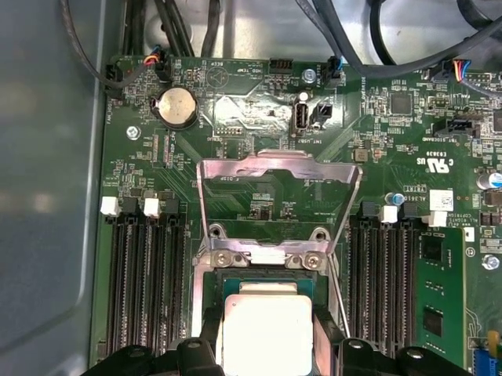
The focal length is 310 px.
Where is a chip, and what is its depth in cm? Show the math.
Location: (400, 101)
Edges: (391, 104), (411, 104)
Apparent size = 411 − 391 = 20 px
Physical size ≈ 1.1 cm
Distance from the camera = focal length × physical size ÷ apparent size = 310 × 1.1 ÷ 20 = 17.1 cm
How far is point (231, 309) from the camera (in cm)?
14.6
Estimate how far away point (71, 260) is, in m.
0.145
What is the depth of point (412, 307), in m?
0.158
